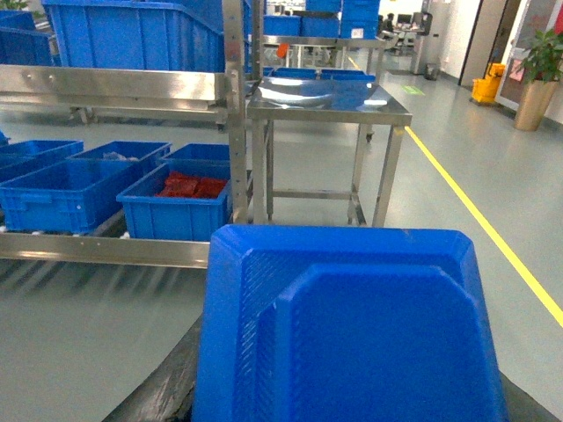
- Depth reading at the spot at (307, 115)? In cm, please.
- Roughly 117 cm from the viewpoint.
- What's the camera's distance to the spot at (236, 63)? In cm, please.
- Its depth is about 104 cm.
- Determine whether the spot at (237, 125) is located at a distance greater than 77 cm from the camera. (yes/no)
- Yes
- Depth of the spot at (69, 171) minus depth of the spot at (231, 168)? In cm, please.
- Close to 37 cm.
